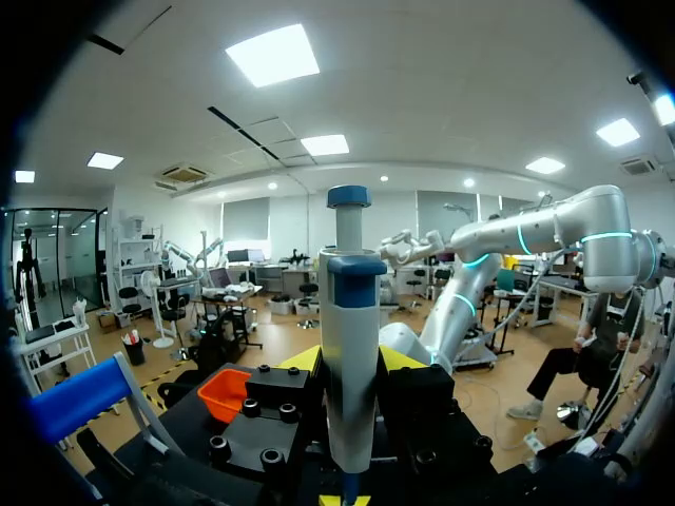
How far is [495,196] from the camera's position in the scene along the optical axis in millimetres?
4767

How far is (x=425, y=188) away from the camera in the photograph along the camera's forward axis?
187.32 inches

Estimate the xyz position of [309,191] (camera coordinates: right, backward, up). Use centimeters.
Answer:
(-92.0, -506.5, 172.5)

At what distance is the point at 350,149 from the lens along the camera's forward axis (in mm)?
3041

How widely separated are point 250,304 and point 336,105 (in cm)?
393.2

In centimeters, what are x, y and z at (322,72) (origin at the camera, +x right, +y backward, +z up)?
(-21.5, -132.1, 157.1)

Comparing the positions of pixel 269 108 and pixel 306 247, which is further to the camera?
pixel 306 247

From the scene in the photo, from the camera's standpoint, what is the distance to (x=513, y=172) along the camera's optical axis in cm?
317.8

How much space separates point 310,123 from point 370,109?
0.728m

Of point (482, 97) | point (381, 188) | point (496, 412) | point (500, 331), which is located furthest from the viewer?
point (381, 188)

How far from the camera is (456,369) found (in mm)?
1866

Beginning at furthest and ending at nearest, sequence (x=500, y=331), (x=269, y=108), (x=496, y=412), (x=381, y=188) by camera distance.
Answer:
1. (x=381, y=188)
2. (x=500, y=331)
3. (x=269, y=108)
4. (x=496, y=412)

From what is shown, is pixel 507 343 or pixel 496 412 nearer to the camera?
pixel 496 412

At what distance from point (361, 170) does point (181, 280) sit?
345.2 cm

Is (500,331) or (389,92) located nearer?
(389,92)

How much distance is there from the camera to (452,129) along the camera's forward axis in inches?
86.13

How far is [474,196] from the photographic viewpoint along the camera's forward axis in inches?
190.79

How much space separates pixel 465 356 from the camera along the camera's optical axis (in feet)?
5.982

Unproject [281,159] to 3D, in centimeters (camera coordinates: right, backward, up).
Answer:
(-109.9, -326.1, 170.6)

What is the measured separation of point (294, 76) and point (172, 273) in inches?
181.79

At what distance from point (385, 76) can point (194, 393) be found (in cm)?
232.4

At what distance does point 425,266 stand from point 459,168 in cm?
211.0

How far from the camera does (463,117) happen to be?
1.872 meters
